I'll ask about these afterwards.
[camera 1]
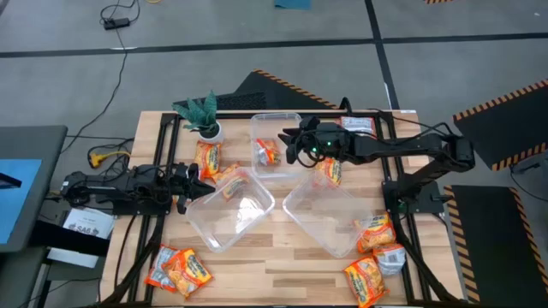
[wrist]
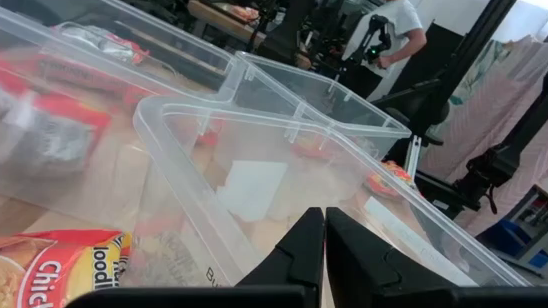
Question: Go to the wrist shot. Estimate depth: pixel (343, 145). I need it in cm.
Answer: 32 centimeters from the camera.

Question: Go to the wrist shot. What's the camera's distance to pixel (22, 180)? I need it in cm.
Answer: I'd estimate 28 centimeters.

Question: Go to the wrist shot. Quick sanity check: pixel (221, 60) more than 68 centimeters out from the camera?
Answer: No.

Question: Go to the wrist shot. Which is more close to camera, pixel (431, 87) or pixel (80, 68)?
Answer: Pixel (80, 68) is closest.

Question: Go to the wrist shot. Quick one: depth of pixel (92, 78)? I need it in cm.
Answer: Somewhere near 23 centimeters.

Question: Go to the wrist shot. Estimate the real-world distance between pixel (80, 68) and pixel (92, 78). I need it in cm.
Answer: Somewhere around 1 centimeter.

